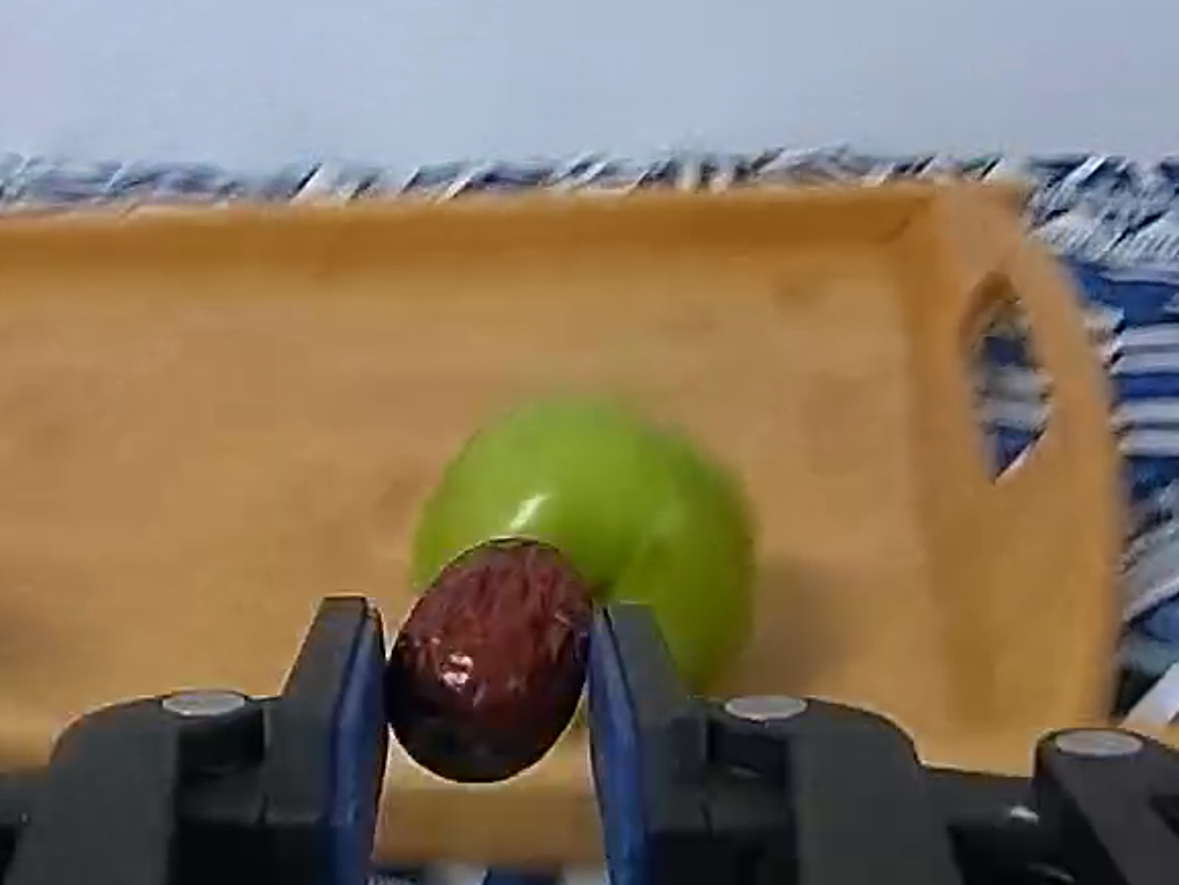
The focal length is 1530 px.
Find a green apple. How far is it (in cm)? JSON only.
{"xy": [647, 516], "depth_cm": 22.7}
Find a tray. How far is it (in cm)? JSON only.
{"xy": [70, 461], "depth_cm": 36.4}
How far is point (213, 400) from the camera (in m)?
0.389
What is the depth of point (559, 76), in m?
0.629
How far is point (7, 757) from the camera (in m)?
0.237
